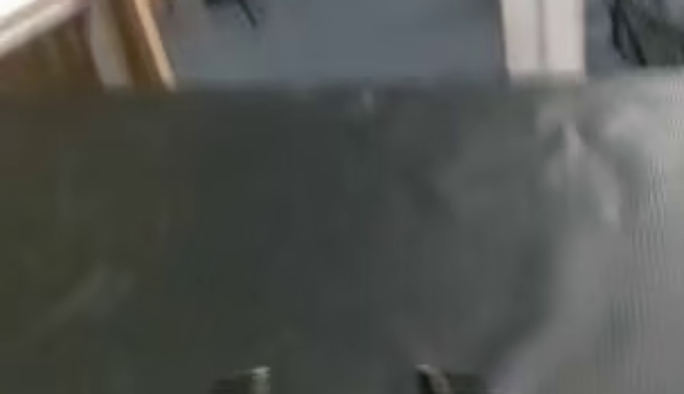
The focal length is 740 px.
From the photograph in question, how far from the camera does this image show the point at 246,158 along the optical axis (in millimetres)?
469

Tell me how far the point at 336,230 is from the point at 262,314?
6.8 cm

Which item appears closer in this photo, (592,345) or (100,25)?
(592,345)

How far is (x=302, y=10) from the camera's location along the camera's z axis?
3.422m

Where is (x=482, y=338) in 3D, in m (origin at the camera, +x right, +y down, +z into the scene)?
(0.057, 0.058, 0.302)

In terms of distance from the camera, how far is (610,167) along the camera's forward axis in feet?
1.285

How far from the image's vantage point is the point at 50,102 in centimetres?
61.3

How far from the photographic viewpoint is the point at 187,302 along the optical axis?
35.3 cm

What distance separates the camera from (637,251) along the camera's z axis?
33.2 cm

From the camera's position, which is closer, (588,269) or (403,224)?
(588,269)

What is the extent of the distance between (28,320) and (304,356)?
15.0 cm

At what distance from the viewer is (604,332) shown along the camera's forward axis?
29.4 centimetres

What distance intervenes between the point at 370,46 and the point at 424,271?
8.610ft

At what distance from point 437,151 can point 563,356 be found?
17.4 centimetres

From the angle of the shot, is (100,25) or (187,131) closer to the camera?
(187,131)

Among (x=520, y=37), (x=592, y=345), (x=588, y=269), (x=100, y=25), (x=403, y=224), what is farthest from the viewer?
(x=100, y=25)

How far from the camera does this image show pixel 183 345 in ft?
1.070

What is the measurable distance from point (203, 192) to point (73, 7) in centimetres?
87.8

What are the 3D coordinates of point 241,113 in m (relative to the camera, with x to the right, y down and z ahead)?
(-0.072, -0.059, 0.526)

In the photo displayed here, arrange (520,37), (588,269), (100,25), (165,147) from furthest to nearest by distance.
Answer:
(100,25)
(520,37)
(165,147)
(588,269)

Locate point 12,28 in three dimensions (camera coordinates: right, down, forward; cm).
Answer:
(-46.9, -23.9, 103.4)

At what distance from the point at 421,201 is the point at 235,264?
0.104 m

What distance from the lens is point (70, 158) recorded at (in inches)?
20.15
